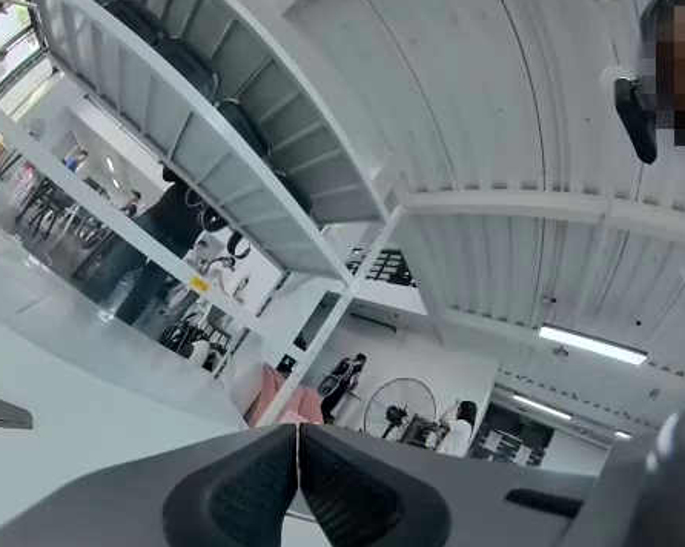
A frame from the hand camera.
> Ranking the surface at column 166, row 387 and the surface at column 178, row 231 by distance from the camera, which comes out farther?
A: the surface at column 178, row 231
B: the surface at column 166, row 387
A
> What's the distance from my viewpoint to the surface at column 409, row 277?
A: 3.60 m
B: 11.34 m
C: 5.28 m
D: 7.74 m
C
> camera to the surface at column 352, row 265 distance pls
A: 4.24 m
B: 6.40 m
C: 2.81 m
B
> Judging from the image, how far is the surface at column 352, row 265 from the surface at column 178, row 231?
A: 5.32 m
B: 2.97 m
C: 17.03 m
D: 9.52 m
A
> What is the depth value of the surface at column 404, row 348?
A: 8.79 m
B: 2.94 m
C: 1.70 m
D: 5.08 m
D
> From where this photo was taken, how far away is the surface at column 409, row 109?
A: 5.04 m
B: 3.04 m
C: 1.84 m
C
> How far does the camera sit from the surface at column 464, row 375?
A: 1.21 m
B: 4.17 m
C: 2.25 m
B
